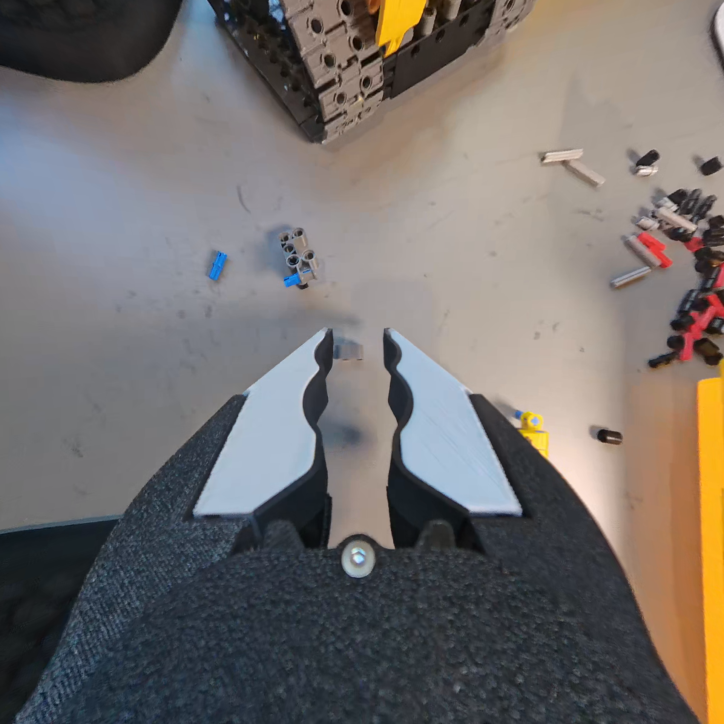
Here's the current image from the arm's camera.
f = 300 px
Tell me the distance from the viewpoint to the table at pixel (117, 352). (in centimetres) about 16.4 cm
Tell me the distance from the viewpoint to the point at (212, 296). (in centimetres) about 17.0 cm
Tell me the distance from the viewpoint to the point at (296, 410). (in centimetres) about 8.8 cm
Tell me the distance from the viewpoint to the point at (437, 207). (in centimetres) about 18.2 cm
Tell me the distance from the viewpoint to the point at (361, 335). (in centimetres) about 17.1 cm
